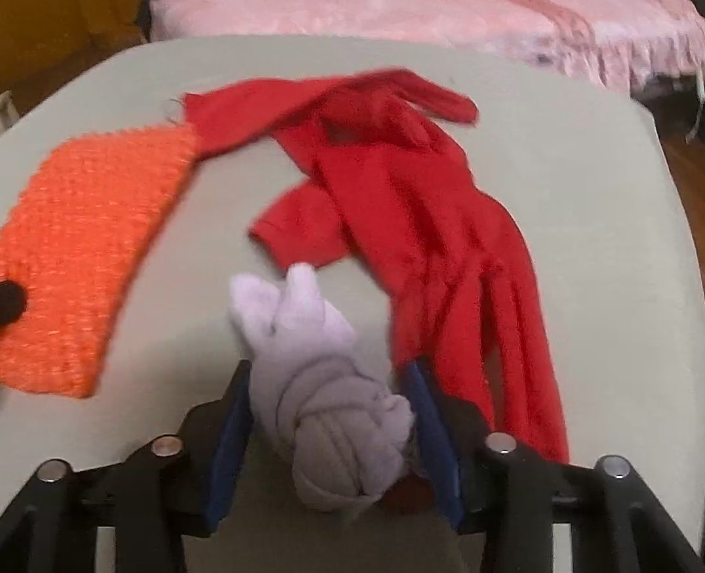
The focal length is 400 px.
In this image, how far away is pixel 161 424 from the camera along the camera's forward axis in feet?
0.387

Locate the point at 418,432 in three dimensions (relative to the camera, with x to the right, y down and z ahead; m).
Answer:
(0.017, 0.037, 0.097)

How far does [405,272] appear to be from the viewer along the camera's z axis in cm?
14.1

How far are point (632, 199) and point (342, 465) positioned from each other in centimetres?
19.6

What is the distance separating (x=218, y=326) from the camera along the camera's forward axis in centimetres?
14.1

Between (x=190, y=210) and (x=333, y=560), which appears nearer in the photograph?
(x=333, y=560)

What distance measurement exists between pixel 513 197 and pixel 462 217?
0.063 meters

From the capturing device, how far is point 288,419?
95mm

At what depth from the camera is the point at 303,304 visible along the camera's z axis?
0.119m

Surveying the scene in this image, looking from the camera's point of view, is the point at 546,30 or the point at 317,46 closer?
the point at 317,46

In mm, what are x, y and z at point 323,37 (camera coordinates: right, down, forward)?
(-24, -227, 318)

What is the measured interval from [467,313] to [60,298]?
15.4cm

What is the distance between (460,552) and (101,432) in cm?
12.2

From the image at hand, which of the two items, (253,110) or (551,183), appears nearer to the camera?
(551,183)

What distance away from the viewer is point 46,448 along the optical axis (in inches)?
4.29

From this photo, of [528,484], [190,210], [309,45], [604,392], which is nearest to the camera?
[528,484]

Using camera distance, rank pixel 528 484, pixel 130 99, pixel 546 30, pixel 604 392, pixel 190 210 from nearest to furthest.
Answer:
pixel 528 484 < pixel 604 392 < pixel 190 210 < pixel 130 99 < pixel 546 30

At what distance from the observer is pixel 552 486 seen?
64 mm

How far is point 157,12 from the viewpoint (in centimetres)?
93.7

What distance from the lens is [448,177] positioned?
140 millimetres

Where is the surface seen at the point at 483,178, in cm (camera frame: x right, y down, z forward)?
(6.4, -5.2, 18.5)

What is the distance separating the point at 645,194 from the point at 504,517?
203 mm

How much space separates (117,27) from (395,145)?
125.94 inches
